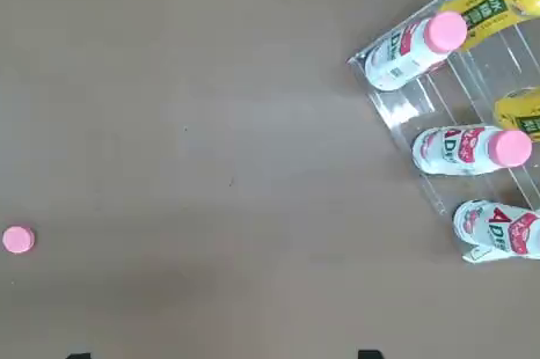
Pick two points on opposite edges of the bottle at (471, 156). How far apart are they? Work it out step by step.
Actual span ≈ 5.5 cm
Endpoints: (470, 126), (473, 174)
Apparent span = √((473 - 470)² + (174 - 126)²) = 48 px
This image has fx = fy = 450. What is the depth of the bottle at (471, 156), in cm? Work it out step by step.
Distance = focal length × actual span / apparent span = 450 × 5.5 / 48 = 51.6 cm
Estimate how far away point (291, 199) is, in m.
0.654
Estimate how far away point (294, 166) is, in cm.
65.0
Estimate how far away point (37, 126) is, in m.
0.629
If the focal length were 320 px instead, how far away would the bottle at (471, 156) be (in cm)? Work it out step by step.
Distance = focal length × actual span / apparent span = 320 × 5.5 / 48 = 36.7 cm
